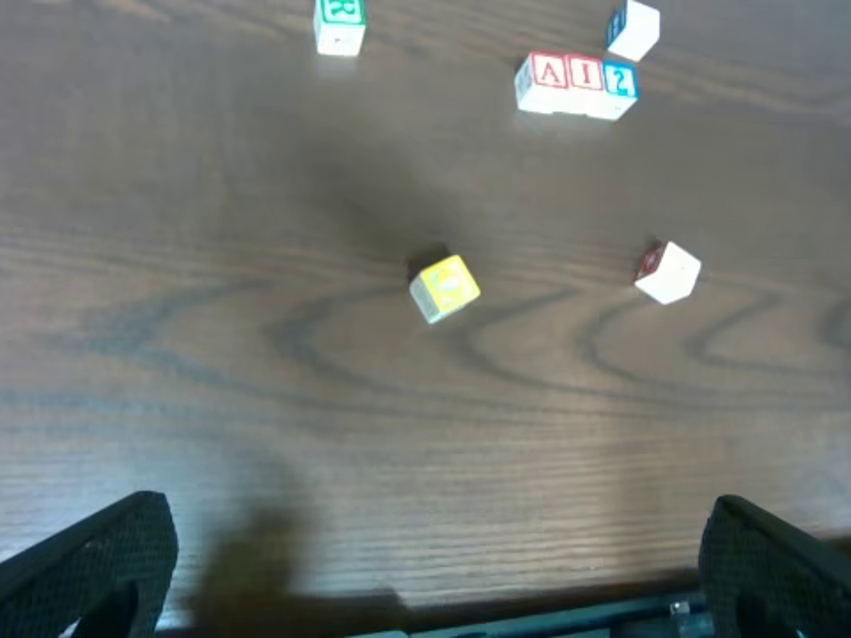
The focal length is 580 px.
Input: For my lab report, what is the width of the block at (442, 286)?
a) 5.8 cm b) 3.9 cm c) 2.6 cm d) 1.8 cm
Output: b
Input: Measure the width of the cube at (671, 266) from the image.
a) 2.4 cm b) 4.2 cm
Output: b
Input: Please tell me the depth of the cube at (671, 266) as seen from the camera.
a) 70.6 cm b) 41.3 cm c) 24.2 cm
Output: b
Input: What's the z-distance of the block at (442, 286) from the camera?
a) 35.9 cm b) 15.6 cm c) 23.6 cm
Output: a
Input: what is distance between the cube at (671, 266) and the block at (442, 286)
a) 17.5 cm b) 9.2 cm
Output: a
